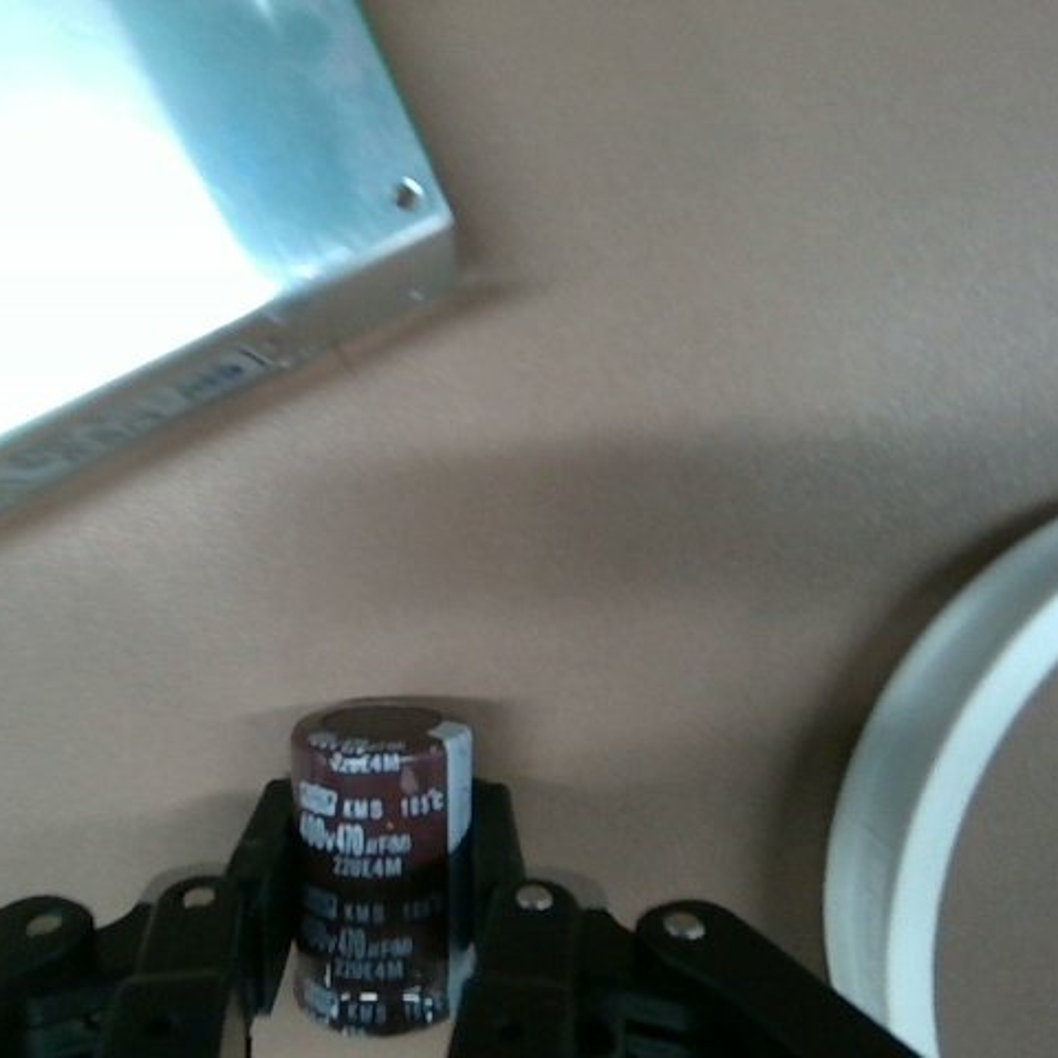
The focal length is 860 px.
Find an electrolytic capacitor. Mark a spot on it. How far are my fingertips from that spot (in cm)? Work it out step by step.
Where the fingertips would meet: at (385, 861), depth: about 16.4 cm
Electrolytic capacitor: at (380, 849), depth: about 12.9 cm
Ahead = object depth - fingertip depth = 12.9 - 16.4 = -3.5 cm
Right of the fingertips: about 0.1 cm
Down from the fingertips: about -1.5 cm
Straight-line distance = sqrt(ahead^2 + right^2 + down^2) = sqrt((-3.5)^2 + 0.1^2 + (-1.5)^2) = 3.8 cm
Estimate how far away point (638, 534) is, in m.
0.156
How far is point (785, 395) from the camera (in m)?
0.154
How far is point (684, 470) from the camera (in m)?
0.155
